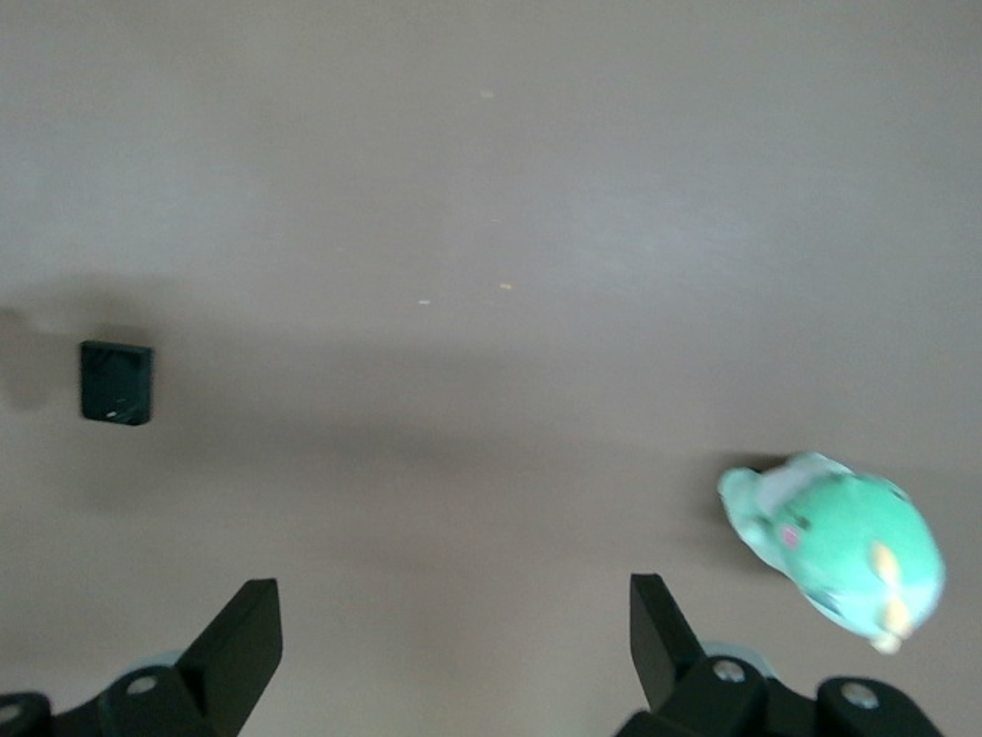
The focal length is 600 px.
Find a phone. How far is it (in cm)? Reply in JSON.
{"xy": [117, 383], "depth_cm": 61.6}
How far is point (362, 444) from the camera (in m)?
0.61
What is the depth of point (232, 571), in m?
0.65
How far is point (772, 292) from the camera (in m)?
0.55
